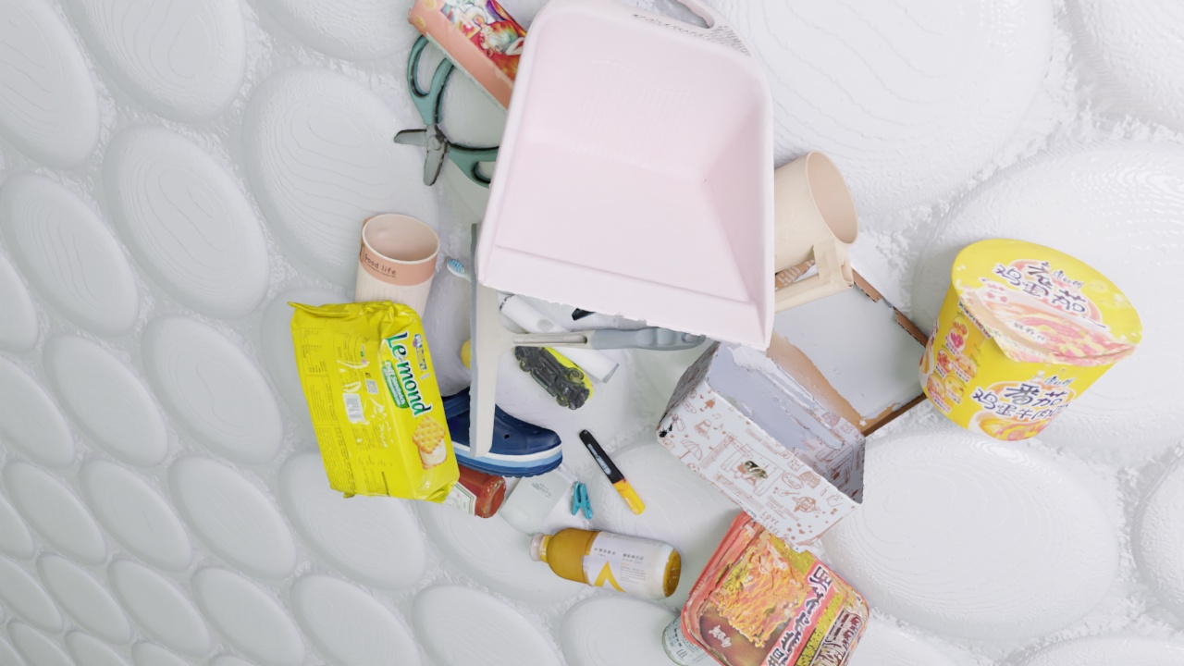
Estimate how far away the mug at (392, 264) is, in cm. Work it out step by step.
Endpoints: (405, 214), (385, 300)
True span ≈ 9.8 cm
Apparent span = √((405 − 385)² + (300 − 214)²) = 88 px
Focal length ≈ 850 px
Depth = focal length × true span / apparent span = 850 × 9.8 / 88 = 94.7 cm
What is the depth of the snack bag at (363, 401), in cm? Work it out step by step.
Endpoints: (350, 303), (399, 499)
True span ≈ 22.2 cm
Apparent span = √((399 − 350)² + (499 − 303)²) = 202 px
Depth = focal length × true span / apparent span = 850 × 22.2 / 202 = 93.4 cm
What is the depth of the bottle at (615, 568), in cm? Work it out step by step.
Endpoints: (530, 545), (680, 575)
True span ≈ 18.8 cm
Apparent span = √((680 − 530)² + (575 − 545)²) = 153 px
Depth = focal length × true span / apparent span = 850 × 18.8 / 153 = 104.4 cm
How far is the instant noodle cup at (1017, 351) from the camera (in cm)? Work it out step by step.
Endpoints: (949, 282), (1139, 344)
True span ≈ 15.7 cm
Apparent span = √((1139 − 949)² + (344 − 282)²) = 200 px
Depth = focal length × true span / apparent span = 850 × 15.7 / 200 = 66.7 cm
